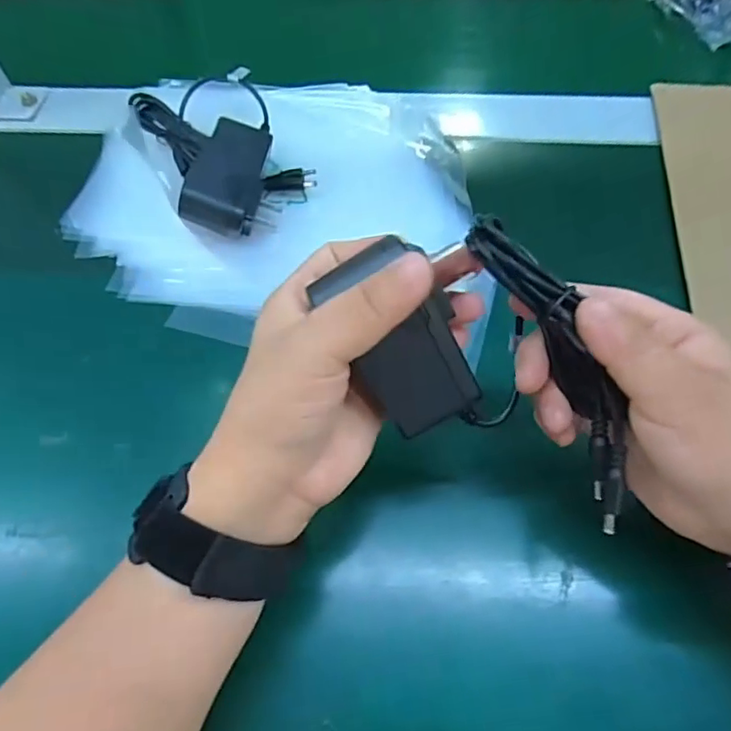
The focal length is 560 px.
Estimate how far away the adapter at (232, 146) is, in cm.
38.5
